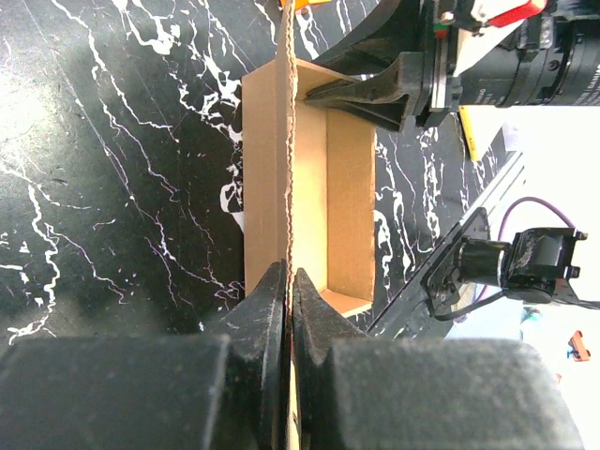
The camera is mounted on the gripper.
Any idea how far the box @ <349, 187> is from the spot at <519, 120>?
It comes to 20.0 in.

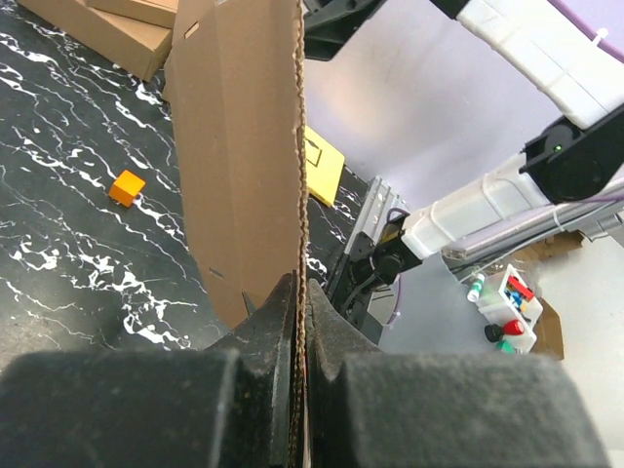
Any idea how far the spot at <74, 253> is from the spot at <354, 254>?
It comes to 17.9 in.

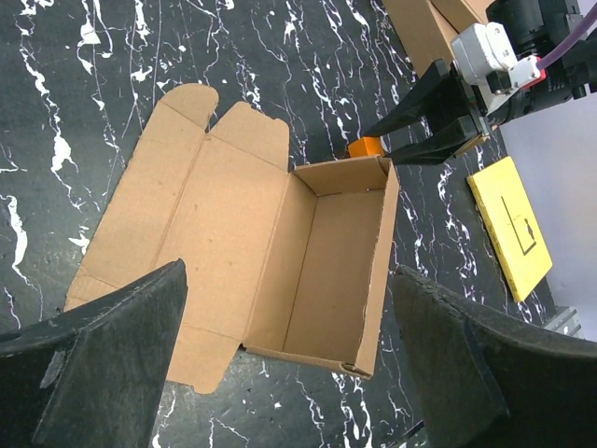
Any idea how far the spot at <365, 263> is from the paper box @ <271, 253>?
It comes to 3.5 in.

